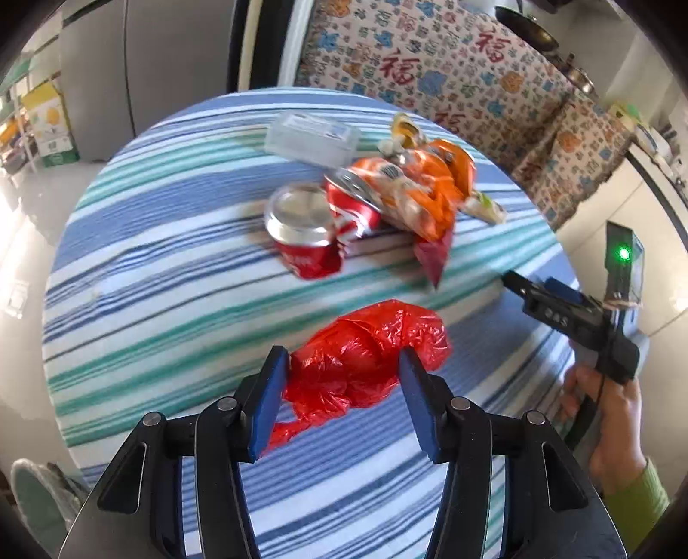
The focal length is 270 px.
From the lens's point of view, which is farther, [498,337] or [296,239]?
[498,337]

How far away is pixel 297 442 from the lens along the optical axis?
0.13 m

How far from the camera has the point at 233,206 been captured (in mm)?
194

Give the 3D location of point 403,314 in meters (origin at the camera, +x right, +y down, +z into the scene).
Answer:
(0.032, 0.014, 0.131)

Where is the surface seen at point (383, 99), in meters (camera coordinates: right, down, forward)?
(0.145, -0.631, 0.734)

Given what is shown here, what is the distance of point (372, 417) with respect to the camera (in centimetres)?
14.4

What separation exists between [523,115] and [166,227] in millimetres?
1144

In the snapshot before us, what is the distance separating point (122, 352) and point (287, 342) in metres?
0.11

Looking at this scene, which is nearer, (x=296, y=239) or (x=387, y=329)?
(x=387, y=329)

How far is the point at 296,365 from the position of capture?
118 mm

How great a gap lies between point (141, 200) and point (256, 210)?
0.11 meters

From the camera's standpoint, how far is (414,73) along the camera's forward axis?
628 mm

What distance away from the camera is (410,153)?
207 mm

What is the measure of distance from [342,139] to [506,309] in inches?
8.95

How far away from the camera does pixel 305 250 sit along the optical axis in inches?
6.87

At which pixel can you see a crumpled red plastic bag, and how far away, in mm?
(366, 357), 119 mm

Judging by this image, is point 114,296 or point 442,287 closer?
point 114,296

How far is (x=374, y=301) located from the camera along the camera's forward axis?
0.605 feet

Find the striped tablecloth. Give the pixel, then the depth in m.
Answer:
(172, 301), 0.146 m

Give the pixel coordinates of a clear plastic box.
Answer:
(312, 138)
